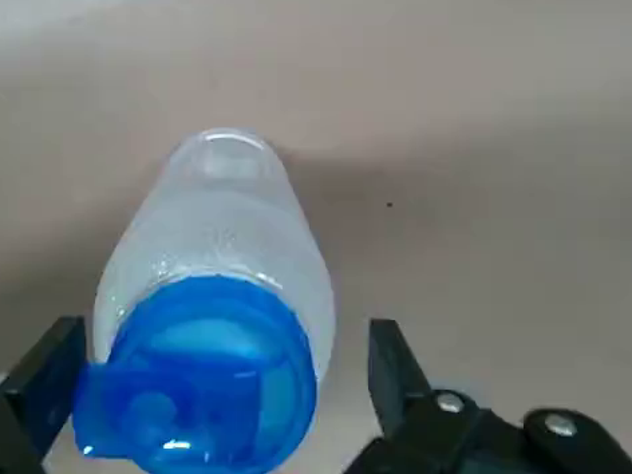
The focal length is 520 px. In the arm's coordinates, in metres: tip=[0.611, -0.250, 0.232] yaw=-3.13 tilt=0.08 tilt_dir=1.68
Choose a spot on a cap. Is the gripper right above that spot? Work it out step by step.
Cap: at (204, 382)
Where the gripper would land: (230, 329)
Offset right in the picture ≈ -0.004 m
Offset up in the picture ≈ 0.002 m
Picture right, in the arm's axes = (cos(yaw), sin(yaw)) = (cos(-3.13), sin(-3.13)) = (-1.000, -0.012)
Picture up, in the arm's axes = (-sin(yaw), cos(yaw)) = (0.012, -1.000)
Move = offset right × picture right + offset up × picture up = -0.004 × (-1.000, -0.012) + 0.002 × (0.012, -1.000) = (0.004, -0.002) m
Goal = tip + move = (0.611, -0.250) + (0.004, -0.002) = (0.615, -0.252) m
Length of the move = √(0.004² + (-0.002)²) = 0.004 m
Lined up (within 0.02 m)? 0.004 < 0.02, so yes
